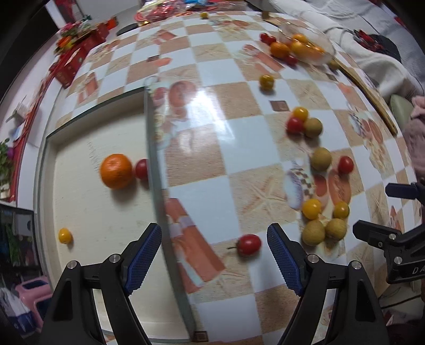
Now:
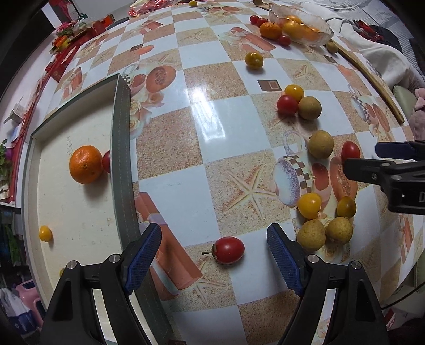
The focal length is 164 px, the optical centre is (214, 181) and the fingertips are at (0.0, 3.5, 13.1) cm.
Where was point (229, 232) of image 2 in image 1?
[248, 231]
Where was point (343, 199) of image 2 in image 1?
[339, 203]
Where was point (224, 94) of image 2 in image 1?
[242, 113]
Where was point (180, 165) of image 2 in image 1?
[206, 175]
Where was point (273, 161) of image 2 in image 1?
[283, 173]
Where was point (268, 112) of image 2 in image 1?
[278, 131]
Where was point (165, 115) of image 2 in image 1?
[190, 130]
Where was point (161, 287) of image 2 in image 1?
[187, 280]
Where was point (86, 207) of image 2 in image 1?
[113, 211]
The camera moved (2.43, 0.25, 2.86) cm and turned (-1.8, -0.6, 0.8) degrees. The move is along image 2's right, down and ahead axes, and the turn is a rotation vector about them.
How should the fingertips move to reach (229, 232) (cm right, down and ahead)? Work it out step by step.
Same point in image 1: (248, 231)
Lens distortion: too large to triangulate
Depth by eye ≈ 13.0 cm
Right of the camera ≈ 1.3 cm
Down from the camera ≈ 4.3 cm
Offset = (right, down, depth) - fingertips = (1.3, 4.3, 13.0) - (0.0, 3.5, 13.1) = (1.3, 0.8, -0.1) cm
Between the fingers? yes
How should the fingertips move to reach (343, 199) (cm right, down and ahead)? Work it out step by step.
Same point in image 1: (339, 203)
Lens distortion: too large to triangulate
Depth by eye ≈ 11.9 cm
Right of the camera ≈ 12.2 cm
Down from the camera ≈ 1.7 cm
Offset = (right, down, depth) - fingertips = (12.2, 1.7, 11.9) - (0.0, 3.5, 13.1) = (12.2, -1.8, -1.2) cm
Between the fingers? no
